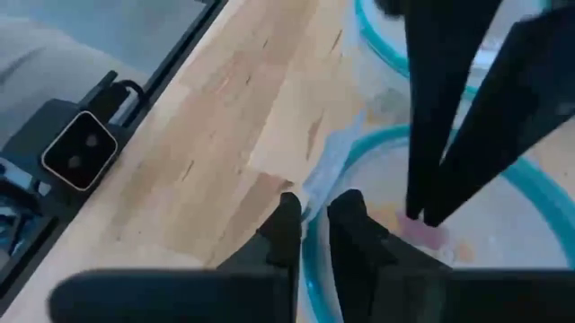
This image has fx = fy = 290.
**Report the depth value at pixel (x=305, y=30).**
29.5 centimeters

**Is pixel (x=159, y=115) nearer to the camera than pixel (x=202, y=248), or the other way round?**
pixel (x=202, y=248)

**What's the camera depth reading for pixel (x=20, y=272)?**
18.0 centimeters

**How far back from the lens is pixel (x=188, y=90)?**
25.3 centimeters

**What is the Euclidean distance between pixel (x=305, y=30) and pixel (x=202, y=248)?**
23.0 centimeters

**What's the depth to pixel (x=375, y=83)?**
26.5 centimeters

